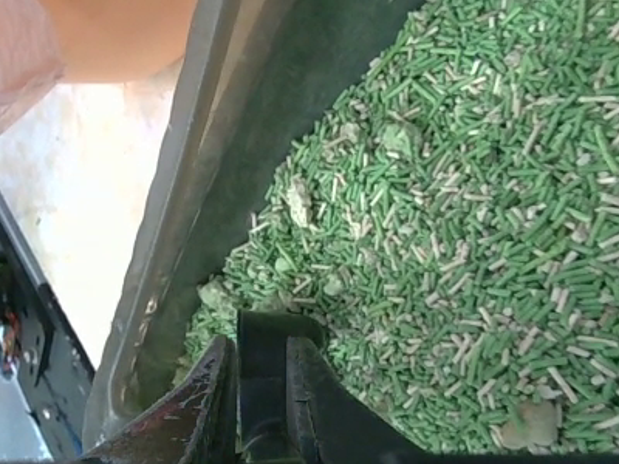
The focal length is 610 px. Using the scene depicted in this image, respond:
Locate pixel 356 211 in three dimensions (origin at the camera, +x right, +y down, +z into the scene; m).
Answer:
(0.014, -0.006, 0.187)

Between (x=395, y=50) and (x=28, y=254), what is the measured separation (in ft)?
1.433

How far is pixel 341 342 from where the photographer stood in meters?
0.199

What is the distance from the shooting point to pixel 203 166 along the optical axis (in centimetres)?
17.4

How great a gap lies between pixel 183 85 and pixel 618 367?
0.123m

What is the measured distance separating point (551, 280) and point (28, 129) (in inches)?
18.69

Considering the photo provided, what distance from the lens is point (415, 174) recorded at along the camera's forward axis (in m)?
0.179

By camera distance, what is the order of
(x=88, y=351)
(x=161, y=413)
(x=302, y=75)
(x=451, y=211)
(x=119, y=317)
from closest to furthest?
(x=161, y=413) → (x=451, y=211) → (x=302, y=75) → (x=119, y=317) → (x=88, y=351)

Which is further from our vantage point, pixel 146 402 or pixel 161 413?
pixel 146 402

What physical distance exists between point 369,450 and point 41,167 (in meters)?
0.476

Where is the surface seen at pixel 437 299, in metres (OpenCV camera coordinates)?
(0.033, 0.018, 0.159)

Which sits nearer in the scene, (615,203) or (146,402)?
(615,203)

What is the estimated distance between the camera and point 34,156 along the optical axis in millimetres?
499

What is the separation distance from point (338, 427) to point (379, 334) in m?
0.094

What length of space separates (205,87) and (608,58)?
10.1 centimetres

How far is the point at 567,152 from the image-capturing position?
0.155 m

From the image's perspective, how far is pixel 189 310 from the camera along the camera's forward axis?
0.231 m

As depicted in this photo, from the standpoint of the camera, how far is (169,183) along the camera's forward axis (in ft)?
0.563

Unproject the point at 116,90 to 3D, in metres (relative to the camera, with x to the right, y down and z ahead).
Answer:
(-0.123, -0.090, 0.386)

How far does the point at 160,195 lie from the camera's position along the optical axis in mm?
177

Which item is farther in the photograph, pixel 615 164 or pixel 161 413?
pixel 615 164

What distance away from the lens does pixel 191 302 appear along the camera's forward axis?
228mm

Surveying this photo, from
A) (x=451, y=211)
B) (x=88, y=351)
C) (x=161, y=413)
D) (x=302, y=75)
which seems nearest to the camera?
(x=161, y=413)
